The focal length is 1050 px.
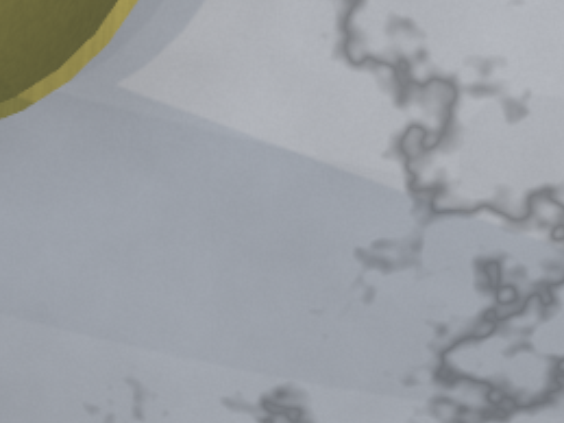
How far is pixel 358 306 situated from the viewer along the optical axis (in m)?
0.26

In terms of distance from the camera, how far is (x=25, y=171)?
254 millimetres

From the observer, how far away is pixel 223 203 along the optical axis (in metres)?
0.25

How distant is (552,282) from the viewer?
0.25 m
